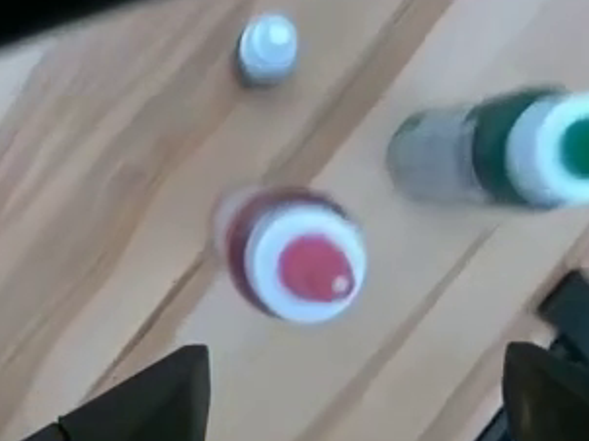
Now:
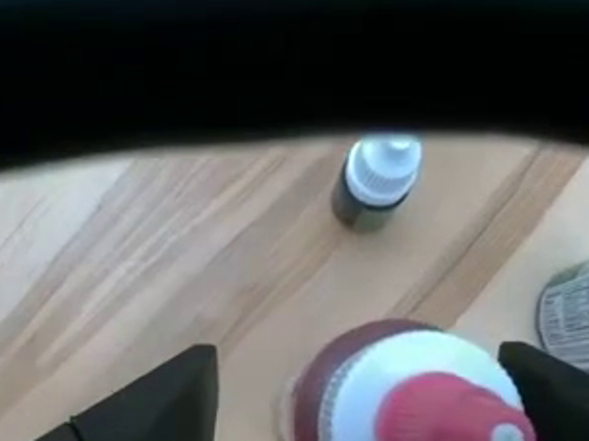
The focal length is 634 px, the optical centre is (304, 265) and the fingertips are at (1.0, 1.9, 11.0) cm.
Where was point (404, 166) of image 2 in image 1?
[284, 56]
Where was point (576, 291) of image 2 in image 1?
[413, 141]
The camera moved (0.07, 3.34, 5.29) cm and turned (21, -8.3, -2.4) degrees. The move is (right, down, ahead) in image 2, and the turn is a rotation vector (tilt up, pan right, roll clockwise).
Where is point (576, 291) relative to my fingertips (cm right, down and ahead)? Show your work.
In image 1: (413, 141)
Lens distortion: small
Corrected for the turn = (413, 141) rotated by (-21, 8.3, 2.4) degrees = (512, 383)
Shift in y = 383 - 291 = 92 px
Pixels from centre = 383 - 265 = 118 px
Depth = (focal length * move down - pixels from centre * move ahead) / shift = (634 * 3.34 - 118 * 5.29) / 92 = (2117.56 - 624.22) / 92 = 1493.34 / 92 = 16.2 cm
Right of the camera = (x - centre x) * depth / focal length = (576 - 304) * 16.2 / 634 = 7.0 cm
Down from the camera = (y - centre y) * depth / focal length = (291 - 265) * 16.2 / 634 = 0.7 cm
From the fingertips = (right, down, depth) - fingertips = (7.0, 0.7, 16.2) - (1.0, 1.9, 11.0) = (6.0, -1.2, 5.2) cm
Between the fingers? no
